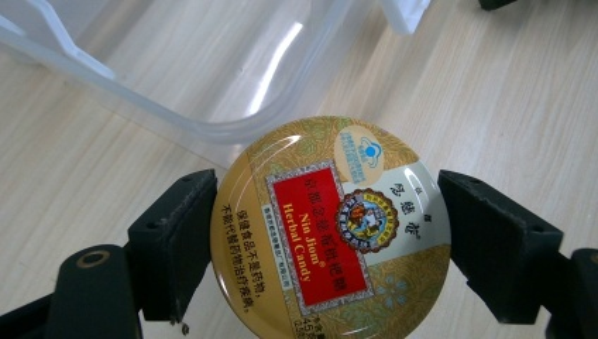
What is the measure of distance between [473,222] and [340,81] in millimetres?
185

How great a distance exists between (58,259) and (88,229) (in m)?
0.03

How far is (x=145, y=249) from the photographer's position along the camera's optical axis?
64 mm

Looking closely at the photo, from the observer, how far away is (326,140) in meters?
0.09

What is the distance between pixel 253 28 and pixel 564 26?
0.26 meters

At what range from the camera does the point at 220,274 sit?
8.1 centimetres

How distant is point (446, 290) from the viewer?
20.1 centimetres

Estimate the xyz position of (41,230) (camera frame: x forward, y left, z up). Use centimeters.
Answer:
(21.4, 18.1, -4.4)

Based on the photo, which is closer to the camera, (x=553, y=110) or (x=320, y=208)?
(x=320, y=208)

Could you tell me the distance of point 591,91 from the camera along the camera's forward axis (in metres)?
0.24

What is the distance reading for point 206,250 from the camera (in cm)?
8.4

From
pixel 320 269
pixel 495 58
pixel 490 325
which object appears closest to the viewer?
pixel 320 269

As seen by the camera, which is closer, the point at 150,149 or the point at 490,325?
the point at 490,325

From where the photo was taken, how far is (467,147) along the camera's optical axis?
22.8 cm

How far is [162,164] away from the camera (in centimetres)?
22.7

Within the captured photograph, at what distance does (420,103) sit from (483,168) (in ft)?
0.22

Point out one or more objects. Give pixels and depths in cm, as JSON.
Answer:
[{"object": "tin", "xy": [332, 230], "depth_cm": 8.2}]

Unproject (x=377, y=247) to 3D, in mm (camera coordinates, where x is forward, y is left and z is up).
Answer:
(81, -21, -21)
